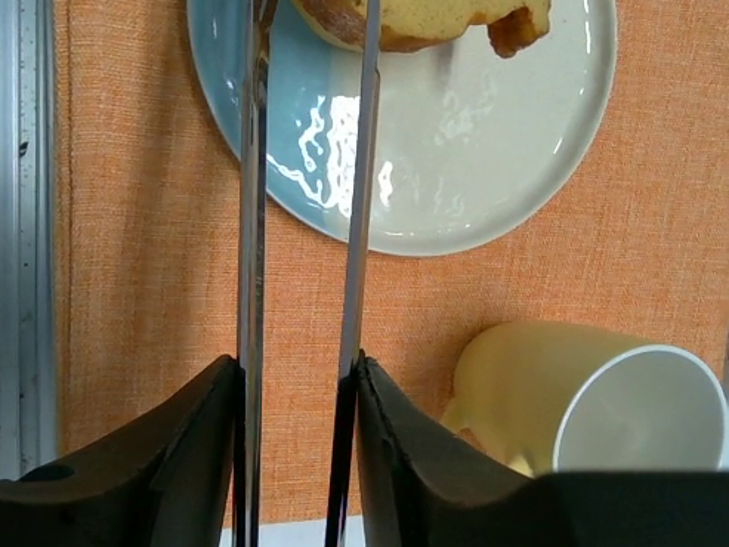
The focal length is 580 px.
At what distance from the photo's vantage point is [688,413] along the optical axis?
24.1 centimetres

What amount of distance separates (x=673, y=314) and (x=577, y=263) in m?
0.07

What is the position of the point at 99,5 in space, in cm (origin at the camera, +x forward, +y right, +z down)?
(23.7, -11.0, -11.1)

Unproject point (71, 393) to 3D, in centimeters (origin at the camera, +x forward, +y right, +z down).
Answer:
(24.5, -13.0, 5.3)

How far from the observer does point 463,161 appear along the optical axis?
29.2 cm

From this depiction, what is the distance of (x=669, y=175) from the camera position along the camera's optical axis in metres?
0.33

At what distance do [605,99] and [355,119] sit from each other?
131mm

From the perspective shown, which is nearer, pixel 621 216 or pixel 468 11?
pixel 468 11

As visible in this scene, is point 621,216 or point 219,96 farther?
point 621,216

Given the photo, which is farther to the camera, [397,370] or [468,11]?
[397,370]

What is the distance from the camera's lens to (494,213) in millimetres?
297

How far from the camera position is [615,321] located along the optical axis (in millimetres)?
336

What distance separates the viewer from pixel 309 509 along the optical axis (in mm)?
286

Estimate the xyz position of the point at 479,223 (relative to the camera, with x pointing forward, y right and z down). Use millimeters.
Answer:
(295, 57, -24)

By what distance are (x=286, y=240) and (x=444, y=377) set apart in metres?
0.11

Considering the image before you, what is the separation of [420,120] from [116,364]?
18.2cm

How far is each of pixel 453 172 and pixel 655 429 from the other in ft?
0.48

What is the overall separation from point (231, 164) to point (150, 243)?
51 millimetres

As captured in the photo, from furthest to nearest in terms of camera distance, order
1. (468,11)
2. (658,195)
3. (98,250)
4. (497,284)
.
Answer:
1. (658,195)
2. (497,284)
3. (98,250)
4. (468,11)

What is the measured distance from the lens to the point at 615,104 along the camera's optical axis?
12.67 inches

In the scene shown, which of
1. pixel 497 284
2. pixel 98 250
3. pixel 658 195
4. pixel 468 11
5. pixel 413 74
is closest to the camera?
pixel 468 11

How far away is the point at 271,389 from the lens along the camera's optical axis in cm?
27.7

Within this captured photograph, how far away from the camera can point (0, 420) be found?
25.4 cm
